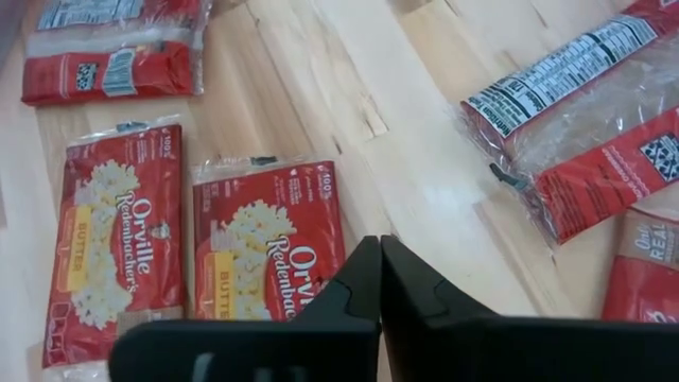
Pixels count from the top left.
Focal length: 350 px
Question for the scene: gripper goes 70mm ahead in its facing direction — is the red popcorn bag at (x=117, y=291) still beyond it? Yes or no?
yes
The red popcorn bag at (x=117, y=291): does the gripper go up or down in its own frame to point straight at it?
The gripper should go down.
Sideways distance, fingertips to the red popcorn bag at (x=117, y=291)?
Just about 16.4cm left.
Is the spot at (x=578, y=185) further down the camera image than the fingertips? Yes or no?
No.
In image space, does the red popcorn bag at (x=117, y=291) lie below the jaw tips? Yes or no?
Yes.
